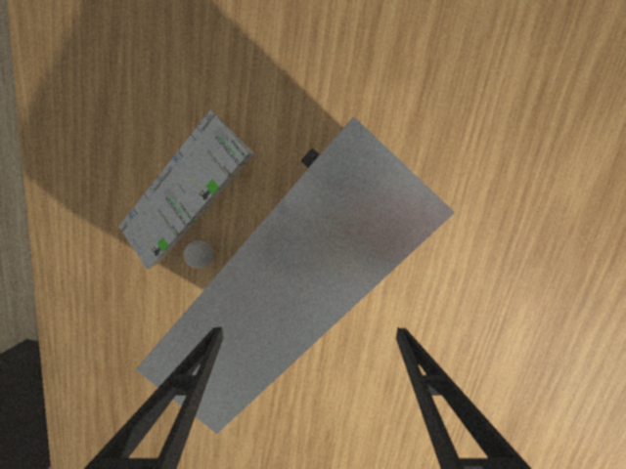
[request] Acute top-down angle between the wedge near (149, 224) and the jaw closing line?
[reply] 46 deg
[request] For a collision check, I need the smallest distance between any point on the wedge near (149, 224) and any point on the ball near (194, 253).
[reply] 1.3 centimeters
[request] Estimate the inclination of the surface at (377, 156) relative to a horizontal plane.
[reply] 0 deg
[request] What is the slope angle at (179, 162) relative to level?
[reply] 20 deg
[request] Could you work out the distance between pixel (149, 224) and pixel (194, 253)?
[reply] 6.1 centimeters
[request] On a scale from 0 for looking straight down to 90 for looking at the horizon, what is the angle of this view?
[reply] 15 deg
